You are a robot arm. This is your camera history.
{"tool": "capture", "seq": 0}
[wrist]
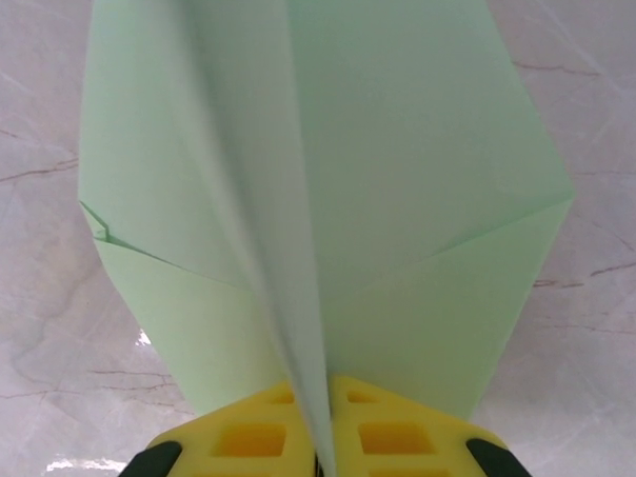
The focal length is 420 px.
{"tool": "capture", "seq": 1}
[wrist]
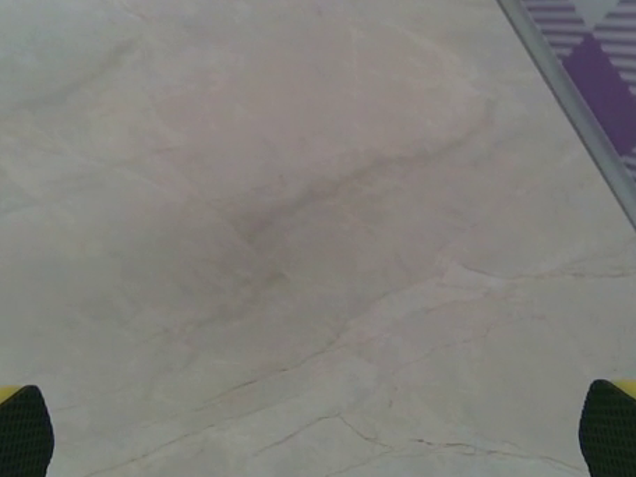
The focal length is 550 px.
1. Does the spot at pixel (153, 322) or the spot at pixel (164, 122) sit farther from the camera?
spot at pixel (164, 122)
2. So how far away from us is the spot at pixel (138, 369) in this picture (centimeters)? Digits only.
22.6
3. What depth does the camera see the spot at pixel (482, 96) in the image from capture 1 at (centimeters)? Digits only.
32.3
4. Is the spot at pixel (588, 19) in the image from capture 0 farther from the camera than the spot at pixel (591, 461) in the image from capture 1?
no
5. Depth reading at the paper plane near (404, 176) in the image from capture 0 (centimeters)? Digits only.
7.9
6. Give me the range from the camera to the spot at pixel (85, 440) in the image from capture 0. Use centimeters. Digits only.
10.5
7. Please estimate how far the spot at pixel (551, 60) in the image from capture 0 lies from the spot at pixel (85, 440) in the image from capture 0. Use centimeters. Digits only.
13.5
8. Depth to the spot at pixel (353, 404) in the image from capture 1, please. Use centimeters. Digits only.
23.9
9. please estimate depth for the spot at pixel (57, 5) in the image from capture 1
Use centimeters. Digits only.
28.4
